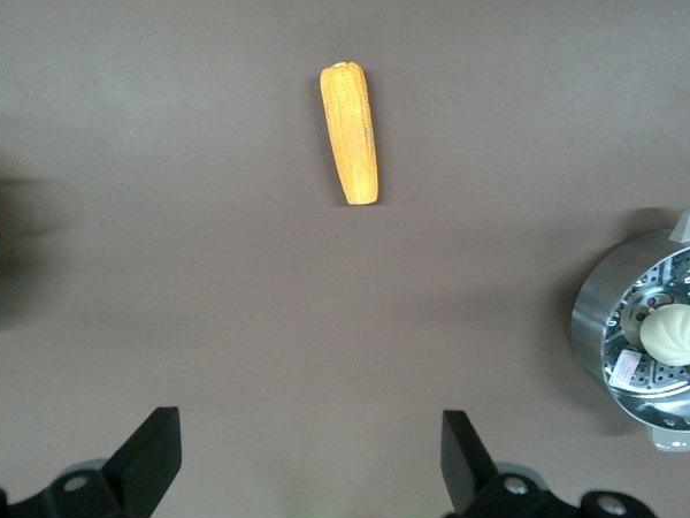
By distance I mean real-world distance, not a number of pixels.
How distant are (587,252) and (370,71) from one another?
0.346 m

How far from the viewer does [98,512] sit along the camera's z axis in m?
0.091

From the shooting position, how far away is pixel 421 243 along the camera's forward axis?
555 millimetres

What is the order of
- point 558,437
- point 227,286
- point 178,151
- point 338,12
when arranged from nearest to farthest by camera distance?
point 338,12 → point 178,151 → point 227,286 → point 558,437

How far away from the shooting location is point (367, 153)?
1.609ft

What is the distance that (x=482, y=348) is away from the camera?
58.9 cm

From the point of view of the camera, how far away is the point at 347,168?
49.5 cm

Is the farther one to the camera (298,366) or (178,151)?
(298,366)

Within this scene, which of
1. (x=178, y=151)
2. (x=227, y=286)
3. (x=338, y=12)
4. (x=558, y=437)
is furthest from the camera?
(x=558, y=437)

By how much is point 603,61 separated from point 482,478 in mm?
542

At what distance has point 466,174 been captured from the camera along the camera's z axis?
1.748 ft

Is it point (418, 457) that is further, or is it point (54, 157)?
point (418, 457)

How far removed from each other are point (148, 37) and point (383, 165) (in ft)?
0.995

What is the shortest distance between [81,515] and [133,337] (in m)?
0.551

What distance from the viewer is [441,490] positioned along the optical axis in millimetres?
647

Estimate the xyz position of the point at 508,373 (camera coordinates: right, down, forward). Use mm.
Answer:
(221, 154, 598)

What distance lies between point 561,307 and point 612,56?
302mm

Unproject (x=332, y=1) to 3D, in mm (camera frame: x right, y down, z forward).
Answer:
(-13, -284, 488)

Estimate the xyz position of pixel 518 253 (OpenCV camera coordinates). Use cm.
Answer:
(21.7, -0.7, 55.7)

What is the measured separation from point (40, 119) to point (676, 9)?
0.734 meters

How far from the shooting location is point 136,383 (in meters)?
0.609

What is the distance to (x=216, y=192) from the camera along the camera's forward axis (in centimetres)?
54.2

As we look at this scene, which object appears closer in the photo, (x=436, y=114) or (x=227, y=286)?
(x=436, y=114)
